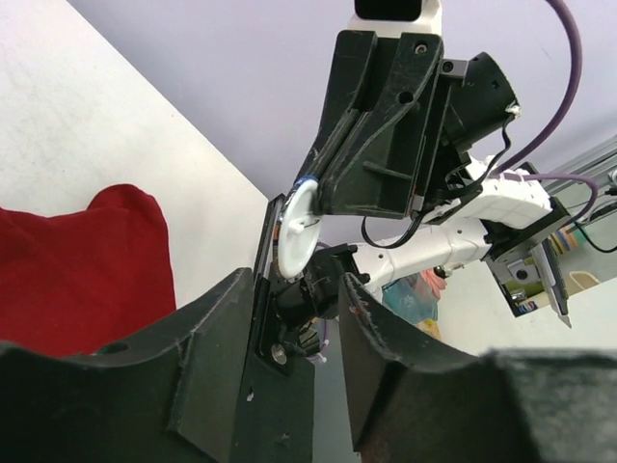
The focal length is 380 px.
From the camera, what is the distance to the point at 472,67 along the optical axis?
10.71 inches

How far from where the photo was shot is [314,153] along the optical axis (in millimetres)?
176

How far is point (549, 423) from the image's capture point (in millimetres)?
29

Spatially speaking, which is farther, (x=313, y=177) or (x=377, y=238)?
(x=377, y=238)

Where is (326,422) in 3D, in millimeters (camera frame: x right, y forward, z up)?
(29, 545, -270)

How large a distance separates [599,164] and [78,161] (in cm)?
85.6

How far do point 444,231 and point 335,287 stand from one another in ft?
0.571

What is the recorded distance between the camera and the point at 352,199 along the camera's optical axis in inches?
7.12

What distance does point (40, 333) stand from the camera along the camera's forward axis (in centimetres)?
30.1

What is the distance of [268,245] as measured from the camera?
2.213 feet

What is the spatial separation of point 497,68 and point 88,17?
670mm

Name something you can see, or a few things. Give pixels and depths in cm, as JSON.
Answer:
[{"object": "brooch", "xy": [292, 227], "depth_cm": 14.6}, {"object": "clothing", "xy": [77, 260], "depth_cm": 35.0}]

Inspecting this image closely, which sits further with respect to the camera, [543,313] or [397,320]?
[543,313]

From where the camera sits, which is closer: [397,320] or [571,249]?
[397,320]

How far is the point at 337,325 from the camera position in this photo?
2.393ft

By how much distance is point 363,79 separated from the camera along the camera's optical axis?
205mm

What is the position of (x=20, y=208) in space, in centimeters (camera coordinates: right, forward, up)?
(-26.2, 34.4, 2.5)

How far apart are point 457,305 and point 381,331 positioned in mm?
2908
